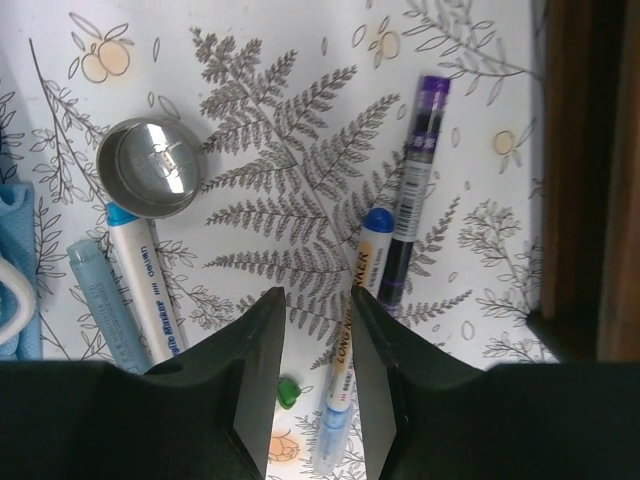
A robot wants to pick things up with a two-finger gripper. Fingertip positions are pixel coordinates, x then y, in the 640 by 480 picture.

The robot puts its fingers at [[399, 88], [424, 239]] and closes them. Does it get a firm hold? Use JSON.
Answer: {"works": false, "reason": "slips"}

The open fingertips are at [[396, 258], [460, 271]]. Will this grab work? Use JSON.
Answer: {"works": false, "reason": "finger_hits_object"}

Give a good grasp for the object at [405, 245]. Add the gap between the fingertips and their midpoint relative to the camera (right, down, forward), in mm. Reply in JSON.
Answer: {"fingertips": [[355, 182], [438, 189]], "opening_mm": 32, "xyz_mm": [29, -22, 147]}

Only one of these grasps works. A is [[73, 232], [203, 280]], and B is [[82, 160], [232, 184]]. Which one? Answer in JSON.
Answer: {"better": "B", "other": "blocked"}

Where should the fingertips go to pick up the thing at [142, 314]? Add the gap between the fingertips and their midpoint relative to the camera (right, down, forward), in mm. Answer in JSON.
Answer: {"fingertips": [[61, 190], [252, 198]], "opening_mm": 67, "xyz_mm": [-58, -18, 140]}

